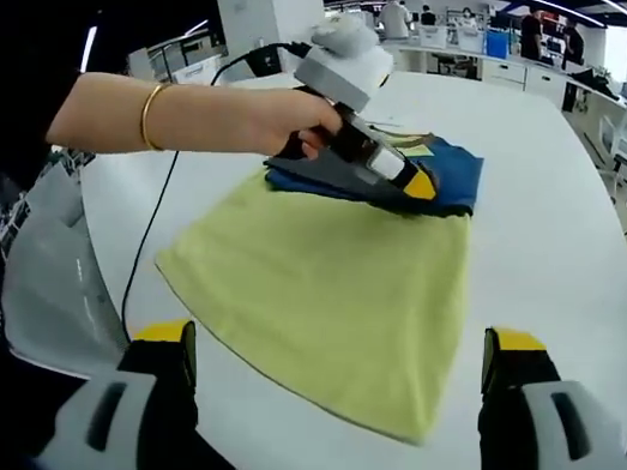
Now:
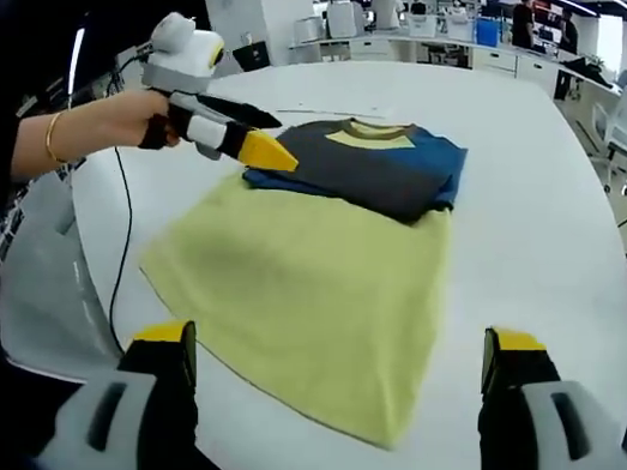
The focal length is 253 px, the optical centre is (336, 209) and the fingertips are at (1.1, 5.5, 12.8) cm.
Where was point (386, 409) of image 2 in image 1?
[416, 406]
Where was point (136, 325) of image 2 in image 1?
[144, 323]
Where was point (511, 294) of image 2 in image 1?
[526, 296]
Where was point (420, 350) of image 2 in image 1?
[447, 349]
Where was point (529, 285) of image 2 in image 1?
[542, 289]
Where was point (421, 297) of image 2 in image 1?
[445, 299]
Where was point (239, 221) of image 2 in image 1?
[262, 221]
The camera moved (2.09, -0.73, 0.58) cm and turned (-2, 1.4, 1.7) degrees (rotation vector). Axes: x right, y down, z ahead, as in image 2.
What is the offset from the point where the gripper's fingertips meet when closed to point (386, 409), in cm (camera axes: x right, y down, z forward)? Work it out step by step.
Match in image 1: (416, 406)
Lens distortion: too large to triangulate
Depth: about 13.6 cm
Right of the camera: about 3.6 cm
Down from the camera: about 14.3 cm
From the fingertips = (right, down, depth) - fingertips = (3.6, 14.3, 13.6) - (1.1, 5.5, 12.8) = (2.5, 8.8, 0.8) cm
Would closing now pinch that exact spot? no
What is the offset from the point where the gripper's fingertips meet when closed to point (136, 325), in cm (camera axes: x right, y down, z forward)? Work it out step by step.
Match in image 1: (144, 323)
Lens distortion: too large to triangulate
Depth: about 20.1 cm
Right of the camera: about -23.3 cm
Down from the camera: about 13.5 cm
From the fingertips = (right, down, depth) - fingertips = (-23.3, 13.5, 20.1) - (1.1, 5.5, 12.8) = (-24.4, 8.0, 7.3) cm
Would closing now pinch that exact spot? no
